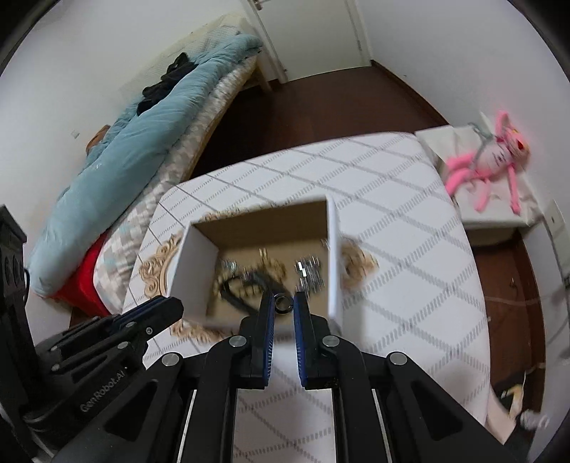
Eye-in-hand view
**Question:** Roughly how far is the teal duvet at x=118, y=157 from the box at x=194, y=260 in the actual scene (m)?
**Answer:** 0.441

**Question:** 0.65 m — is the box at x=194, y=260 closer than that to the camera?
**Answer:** Yes

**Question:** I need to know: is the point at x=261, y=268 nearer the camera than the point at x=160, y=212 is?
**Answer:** Yes

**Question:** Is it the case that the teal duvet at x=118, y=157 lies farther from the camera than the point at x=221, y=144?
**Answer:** No

